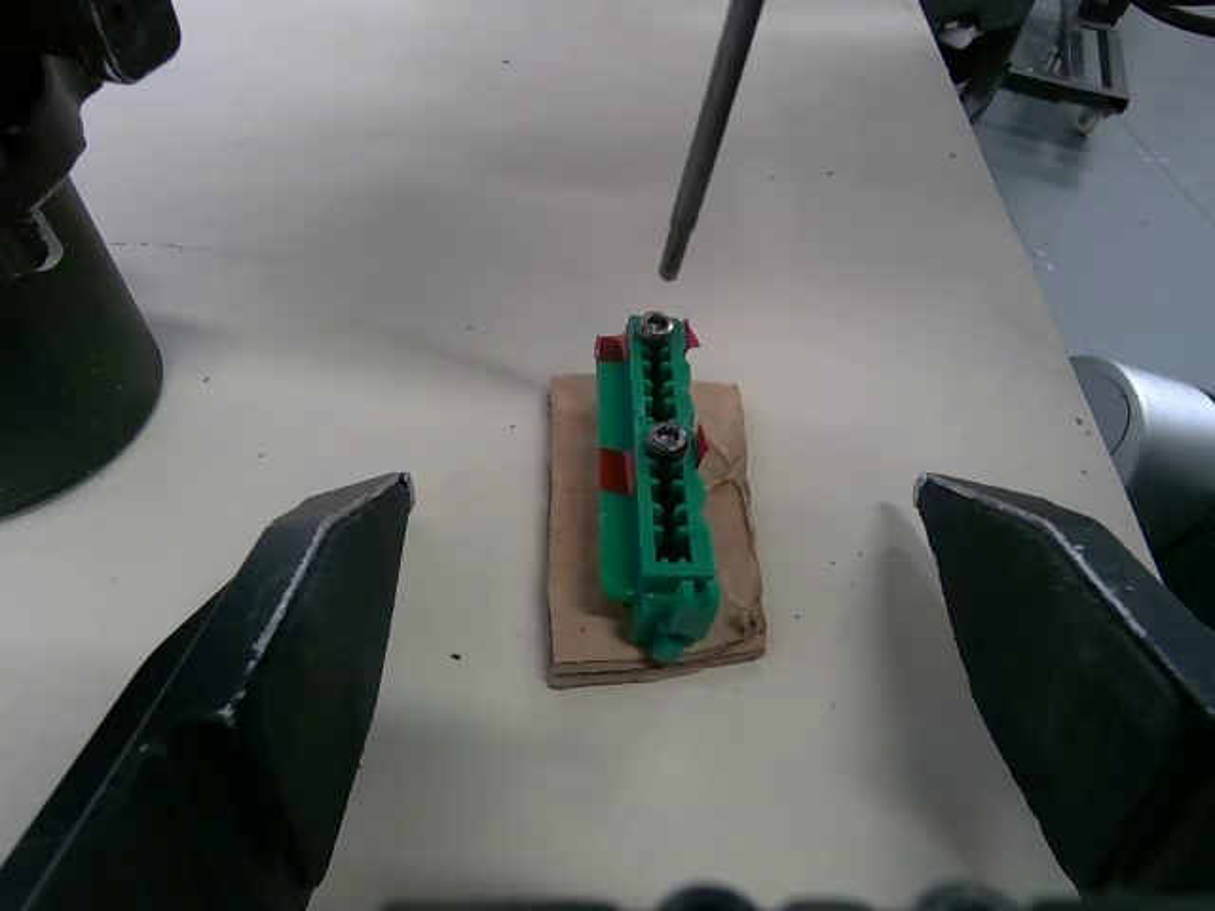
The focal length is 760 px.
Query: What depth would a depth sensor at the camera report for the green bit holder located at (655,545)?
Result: Roughly 8.7 cm from the viewpoint.
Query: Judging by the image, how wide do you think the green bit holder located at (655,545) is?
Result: roughly 1.3 cm
